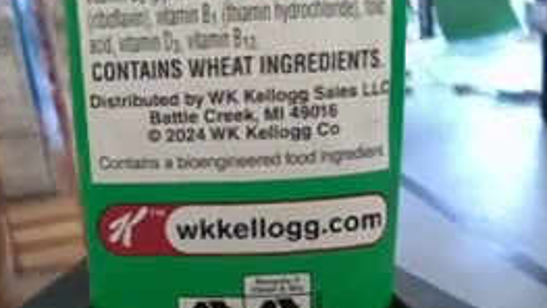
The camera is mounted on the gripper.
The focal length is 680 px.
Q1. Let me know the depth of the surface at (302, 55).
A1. approx. 7.9 cm

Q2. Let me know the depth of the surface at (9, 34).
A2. approx. 30.5 cm

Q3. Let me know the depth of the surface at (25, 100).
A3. approx. 31.7 cm

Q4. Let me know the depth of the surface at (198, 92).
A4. approx. 7.9 cm

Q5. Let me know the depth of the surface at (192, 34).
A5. approx. 7.7 cm

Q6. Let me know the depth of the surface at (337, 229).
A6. approx. 8.4 cm

